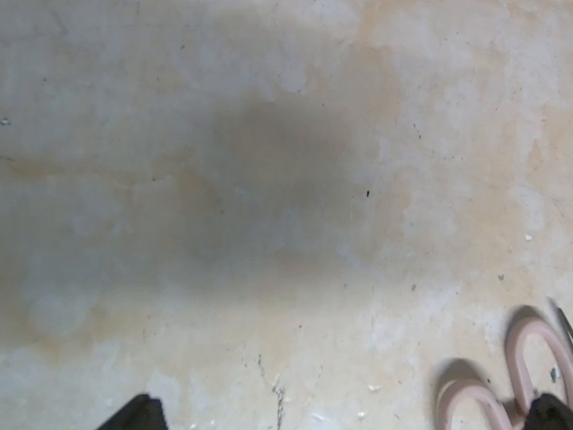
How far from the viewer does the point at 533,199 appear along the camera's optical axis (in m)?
0.169

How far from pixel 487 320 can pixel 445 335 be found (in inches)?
0.86

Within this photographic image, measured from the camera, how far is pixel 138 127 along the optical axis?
16.1cm

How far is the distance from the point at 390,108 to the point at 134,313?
129 millimetres

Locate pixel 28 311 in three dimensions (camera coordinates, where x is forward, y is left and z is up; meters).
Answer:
(0.157, 0.088, -0.031)

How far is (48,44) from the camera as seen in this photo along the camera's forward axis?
0.526 ft

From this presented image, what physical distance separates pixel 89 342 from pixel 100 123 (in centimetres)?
7.6

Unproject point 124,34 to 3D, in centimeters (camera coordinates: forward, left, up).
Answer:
(16.2, 6.2, 6.7)

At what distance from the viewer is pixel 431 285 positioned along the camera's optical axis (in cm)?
16.5

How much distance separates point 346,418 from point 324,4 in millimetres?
167

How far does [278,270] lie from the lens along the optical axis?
0.162 meters

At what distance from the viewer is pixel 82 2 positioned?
0.530 feet

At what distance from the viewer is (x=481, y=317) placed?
0.543 feet

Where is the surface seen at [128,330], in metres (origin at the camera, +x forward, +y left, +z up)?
(0.158, 0.056, -0.040)

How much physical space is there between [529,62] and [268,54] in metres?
0.130

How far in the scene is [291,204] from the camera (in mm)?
163

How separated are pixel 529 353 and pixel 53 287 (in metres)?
0.200

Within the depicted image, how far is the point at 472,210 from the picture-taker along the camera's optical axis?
167 millimetres
